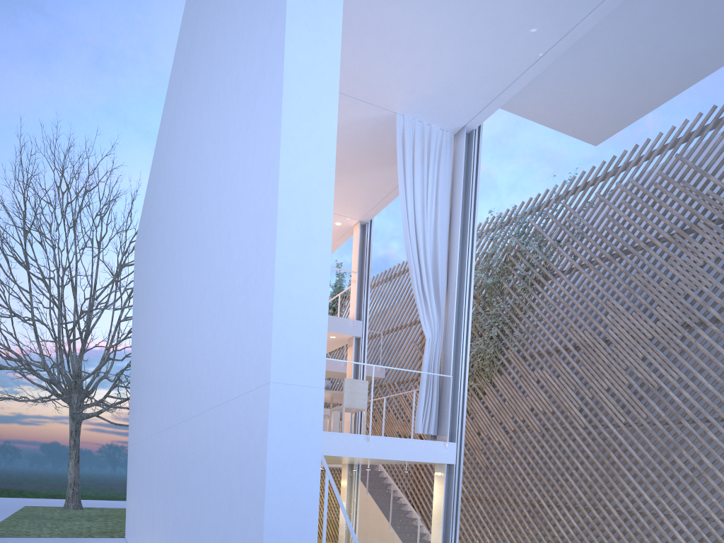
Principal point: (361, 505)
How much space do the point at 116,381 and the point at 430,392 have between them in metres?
11.8

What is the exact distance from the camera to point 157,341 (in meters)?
5.24

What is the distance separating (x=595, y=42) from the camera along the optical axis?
373 cm

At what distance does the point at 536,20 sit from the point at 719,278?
3413mm

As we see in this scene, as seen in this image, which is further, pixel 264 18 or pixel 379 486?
pixel 379 486

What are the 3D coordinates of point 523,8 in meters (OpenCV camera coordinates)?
(0.90, -2.76, 3.23)

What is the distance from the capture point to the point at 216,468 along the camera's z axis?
8.71 ft

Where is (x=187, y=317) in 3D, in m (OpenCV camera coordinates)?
(-1.09, -1.17, 3.62)

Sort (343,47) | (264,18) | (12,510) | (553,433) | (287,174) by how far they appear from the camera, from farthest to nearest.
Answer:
(12,510), (553,433), (343,47), (264,18), (287,174)

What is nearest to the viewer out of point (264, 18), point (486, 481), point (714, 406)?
point (264, 18)

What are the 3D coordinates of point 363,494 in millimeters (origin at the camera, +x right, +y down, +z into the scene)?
(14, -146, 7808)

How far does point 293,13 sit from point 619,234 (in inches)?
236

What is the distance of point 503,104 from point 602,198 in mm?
1805

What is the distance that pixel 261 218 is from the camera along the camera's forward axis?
2.05 m

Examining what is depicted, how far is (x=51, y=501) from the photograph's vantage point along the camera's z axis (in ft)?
53.6

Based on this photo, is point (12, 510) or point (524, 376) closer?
point (524, 376)

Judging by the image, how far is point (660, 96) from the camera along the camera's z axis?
421 centimetres

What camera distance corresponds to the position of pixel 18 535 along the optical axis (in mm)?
8499

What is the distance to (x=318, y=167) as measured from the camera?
192 centimetres

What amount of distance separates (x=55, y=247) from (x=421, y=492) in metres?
12.6

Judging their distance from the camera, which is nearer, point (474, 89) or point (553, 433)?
point (474, 89)

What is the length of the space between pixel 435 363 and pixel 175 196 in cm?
229

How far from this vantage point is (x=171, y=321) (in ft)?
14.2
